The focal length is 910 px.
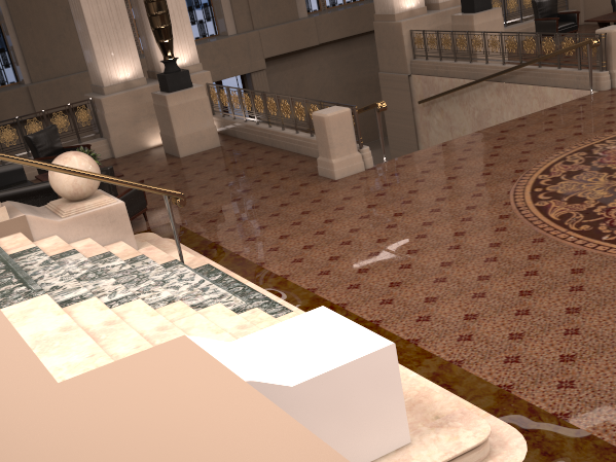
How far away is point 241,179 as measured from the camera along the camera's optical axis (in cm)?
1257

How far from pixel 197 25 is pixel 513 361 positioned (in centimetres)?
1894

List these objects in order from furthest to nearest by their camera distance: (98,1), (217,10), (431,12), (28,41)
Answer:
(217,10)
(28,41)
(431,12)
(98,1)

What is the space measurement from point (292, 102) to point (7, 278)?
23.0ft

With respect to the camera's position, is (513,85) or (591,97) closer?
(591,97)

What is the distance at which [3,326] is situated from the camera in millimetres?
5991

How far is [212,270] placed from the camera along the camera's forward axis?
8.81 m

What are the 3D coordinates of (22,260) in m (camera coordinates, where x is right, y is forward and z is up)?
(-2.42, 7.84, -0.26)

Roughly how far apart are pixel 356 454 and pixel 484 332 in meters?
2.08

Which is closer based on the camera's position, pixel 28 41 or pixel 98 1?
pixel 98 1

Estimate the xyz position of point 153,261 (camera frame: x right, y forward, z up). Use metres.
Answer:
(-1.41, 8.40, -0.29)

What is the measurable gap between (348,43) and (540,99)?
1135 centimetres

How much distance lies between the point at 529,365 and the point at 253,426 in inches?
107

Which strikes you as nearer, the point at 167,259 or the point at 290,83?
the point at 167,259

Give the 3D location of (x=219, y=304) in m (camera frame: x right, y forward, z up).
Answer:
(-0.69, 7.10, -0.57)

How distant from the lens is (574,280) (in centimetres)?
738

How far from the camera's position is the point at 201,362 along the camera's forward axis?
4892 mm

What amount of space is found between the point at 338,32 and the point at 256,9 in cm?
231

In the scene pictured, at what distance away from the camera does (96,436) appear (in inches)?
170

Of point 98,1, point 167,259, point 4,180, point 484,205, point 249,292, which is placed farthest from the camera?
point 98,1

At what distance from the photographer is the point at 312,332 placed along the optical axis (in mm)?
5368

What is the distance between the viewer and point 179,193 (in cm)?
876

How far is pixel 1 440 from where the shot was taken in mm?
4452
